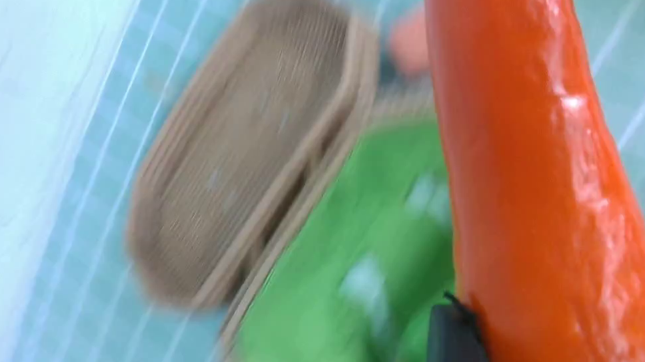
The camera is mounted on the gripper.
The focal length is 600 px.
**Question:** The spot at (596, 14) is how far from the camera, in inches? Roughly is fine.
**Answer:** Maybe 15 in.

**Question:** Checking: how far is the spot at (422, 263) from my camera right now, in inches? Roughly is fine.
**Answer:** Approximately 16 in.

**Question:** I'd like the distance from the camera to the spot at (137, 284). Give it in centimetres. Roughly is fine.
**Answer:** Maybe 57 cm.

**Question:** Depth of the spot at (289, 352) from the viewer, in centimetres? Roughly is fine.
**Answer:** It's about 39 cm away.

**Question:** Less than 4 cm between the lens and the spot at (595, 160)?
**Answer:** No

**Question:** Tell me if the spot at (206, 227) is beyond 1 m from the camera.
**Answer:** No

